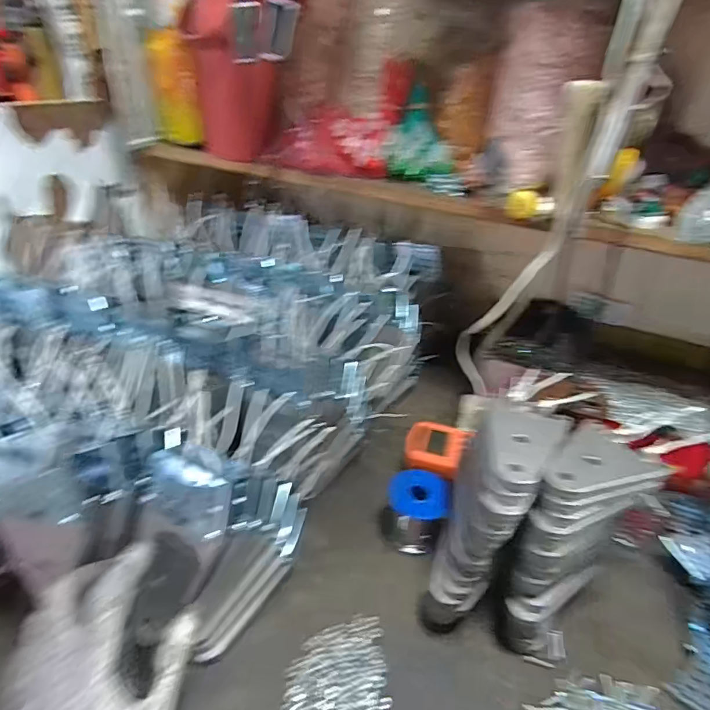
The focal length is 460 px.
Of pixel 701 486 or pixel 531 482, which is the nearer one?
pixel 531 482

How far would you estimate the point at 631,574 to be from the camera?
1.551 ft

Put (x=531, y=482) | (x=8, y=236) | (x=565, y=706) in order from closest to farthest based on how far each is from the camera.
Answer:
1. (x=531, y=482)
2. (x=565, y=706)
3. (x=8, y=236)

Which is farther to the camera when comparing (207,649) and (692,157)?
(692,157)

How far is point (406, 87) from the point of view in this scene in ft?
1.83

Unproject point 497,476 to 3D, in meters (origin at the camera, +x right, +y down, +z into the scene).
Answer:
(0.104, 0.089, 0.334)

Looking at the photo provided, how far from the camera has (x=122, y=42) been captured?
0.55 meters

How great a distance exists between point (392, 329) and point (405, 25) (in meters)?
0.36

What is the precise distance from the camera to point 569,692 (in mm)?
381

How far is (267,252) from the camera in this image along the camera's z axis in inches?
23.38

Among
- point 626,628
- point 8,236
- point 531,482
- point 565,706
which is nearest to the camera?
point 531,482

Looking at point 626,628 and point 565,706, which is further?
point 626,628

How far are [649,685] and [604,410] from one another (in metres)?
0.29

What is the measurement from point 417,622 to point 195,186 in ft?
2.14

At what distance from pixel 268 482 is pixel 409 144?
42.1 centimetres

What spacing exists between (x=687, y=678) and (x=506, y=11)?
68.5 cm

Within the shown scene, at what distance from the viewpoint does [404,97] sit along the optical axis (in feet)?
1.83

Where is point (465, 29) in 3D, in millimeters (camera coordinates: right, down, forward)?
(128, -378, 531)

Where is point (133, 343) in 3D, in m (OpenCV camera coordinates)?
(-0.214, -0.011, 0.441)

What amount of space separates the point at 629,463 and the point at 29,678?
0.43m

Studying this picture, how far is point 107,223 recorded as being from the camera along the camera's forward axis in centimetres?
62.4

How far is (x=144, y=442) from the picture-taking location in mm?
338

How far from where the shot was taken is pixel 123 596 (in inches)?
10.89
